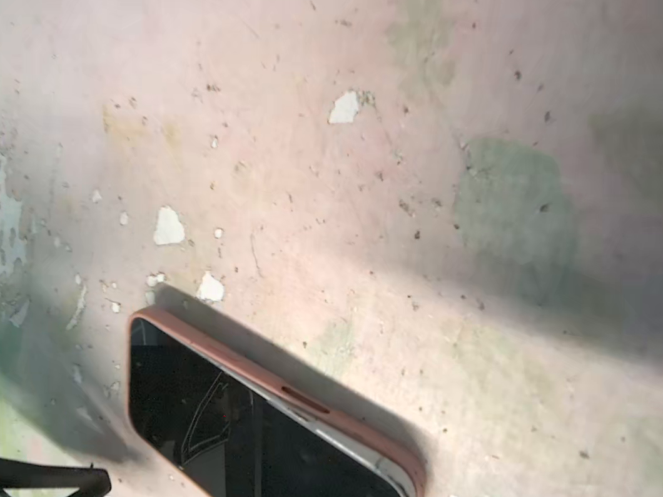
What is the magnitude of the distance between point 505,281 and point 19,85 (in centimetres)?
27.3

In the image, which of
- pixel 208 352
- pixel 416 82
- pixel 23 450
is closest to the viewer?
pixel 416 82

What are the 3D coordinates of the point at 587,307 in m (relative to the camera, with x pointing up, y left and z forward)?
(-0.017, -0.073, 0.130)

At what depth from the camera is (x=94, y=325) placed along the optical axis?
9.17 inches

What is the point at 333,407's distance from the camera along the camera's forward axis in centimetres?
16.8

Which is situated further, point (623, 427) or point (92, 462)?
point (92, 462)

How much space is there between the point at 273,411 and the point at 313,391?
0.02 metres

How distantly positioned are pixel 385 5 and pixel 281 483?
0.559ft

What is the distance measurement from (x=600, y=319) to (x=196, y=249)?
0.15 metres

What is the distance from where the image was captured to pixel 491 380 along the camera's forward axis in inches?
5.61

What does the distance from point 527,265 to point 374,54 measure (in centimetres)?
8.0

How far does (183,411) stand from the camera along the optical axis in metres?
0.19

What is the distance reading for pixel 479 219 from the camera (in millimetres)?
139

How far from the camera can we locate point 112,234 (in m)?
0.22

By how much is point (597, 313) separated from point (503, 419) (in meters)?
0.04

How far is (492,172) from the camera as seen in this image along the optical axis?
0.448ft

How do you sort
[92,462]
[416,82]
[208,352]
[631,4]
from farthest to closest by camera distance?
[92,462]
[208,352]
[416,82]
[631,4]

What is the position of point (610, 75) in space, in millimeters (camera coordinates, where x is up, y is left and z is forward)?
(42, -72, 123)

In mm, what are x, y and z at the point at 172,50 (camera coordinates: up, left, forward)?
(79, 69, 185)

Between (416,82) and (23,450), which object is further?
(23,450)

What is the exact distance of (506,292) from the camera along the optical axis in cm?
13.8

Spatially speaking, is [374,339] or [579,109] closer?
[579,109]

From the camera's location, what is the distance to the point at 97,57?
0.674ft
